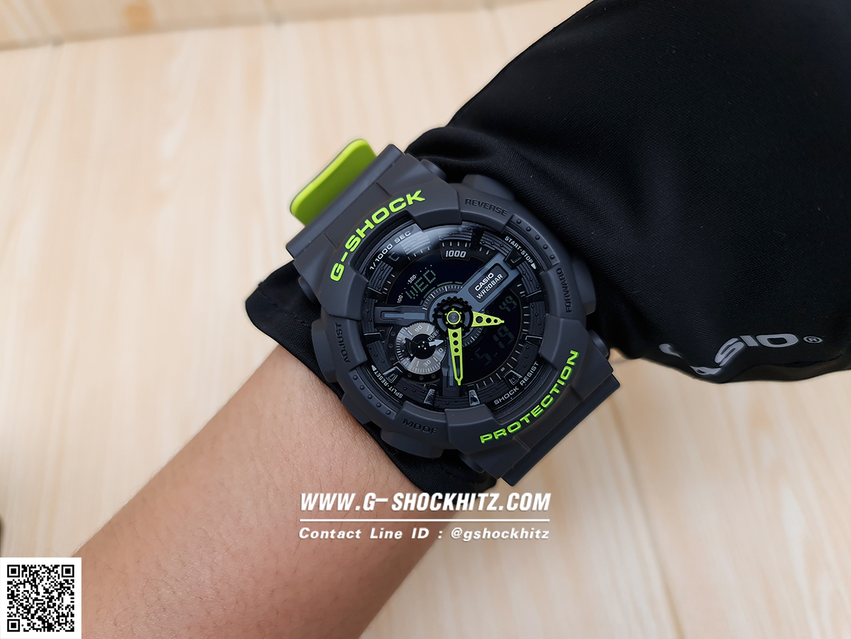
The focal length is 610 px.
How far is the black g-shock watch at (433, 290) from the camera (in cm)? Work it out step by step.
Opposite edges: (306, 186), (560, 440)
Actual size ≈ 8.2 cm
Apparent size = √((560 - 306)² + (440 - 186)²) = 359 px
Depth = focal length × actual size / apparent size = 610 × 8.2 / 359 = 13.9 cm
